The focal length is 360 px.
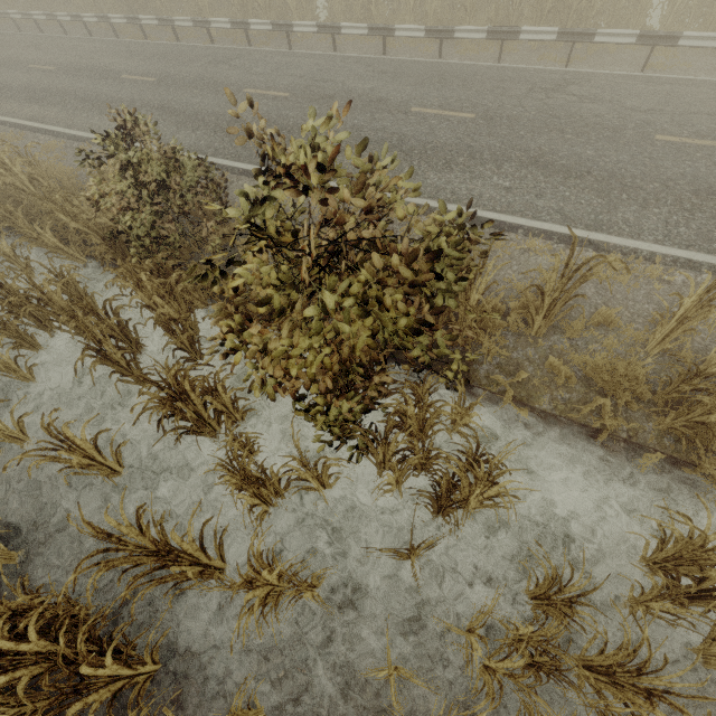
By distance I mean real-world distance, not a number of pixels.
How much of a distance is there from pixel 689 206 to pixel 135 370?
10655 millimetres

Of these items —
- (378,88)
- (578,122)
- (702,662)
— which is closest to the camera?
(702,662)

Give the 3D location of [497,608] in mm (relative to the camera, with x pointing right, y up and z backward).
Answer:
(1678, -3012, -4312)

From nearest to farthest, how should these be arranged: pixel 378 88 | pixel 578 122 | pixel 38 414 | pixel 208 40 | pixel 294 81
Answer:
1. pixel 38 414
2. pixel 578 122
3. pixel 378 88
4. pixel 294 81
5. pixel 208 40

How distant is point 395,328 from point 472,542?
10.9 ft

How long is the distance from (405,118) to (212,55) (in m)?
9.86

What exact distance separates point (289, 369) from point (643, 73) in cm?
1372

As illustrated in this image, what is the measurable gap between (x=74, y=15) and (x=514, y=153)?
2227 centimetres

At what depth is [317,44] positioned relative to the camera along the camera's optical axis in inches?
559

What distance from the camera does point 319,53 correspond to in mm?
13195

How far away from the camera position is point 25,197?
9.23 meters

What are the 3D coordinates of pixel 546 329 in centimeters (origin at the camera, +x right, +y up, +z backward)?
(300, 45, -569)

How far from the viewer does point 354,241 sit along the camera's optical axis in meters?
3.11

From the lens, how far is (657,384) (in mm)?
5242

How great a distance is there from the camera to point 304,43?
1440 centimetres

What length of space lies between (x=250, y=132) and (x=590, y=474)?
6049 millimetres

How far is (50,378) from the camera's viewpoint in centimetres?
686

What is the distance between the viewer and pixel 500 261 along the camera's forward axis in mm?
6867

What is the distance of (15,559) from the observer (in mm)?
5016

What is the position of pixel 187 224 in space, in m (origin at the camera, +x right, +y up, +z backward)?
(-4.02, 3.15, -8.43)

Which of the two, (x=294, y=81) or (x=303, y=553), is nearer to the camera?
(x=303, y=553)

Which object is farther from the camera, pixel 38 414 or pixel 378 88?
pixel 378 88

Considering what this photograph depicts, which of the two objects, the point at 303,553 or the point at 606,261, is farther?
the point at 303,553
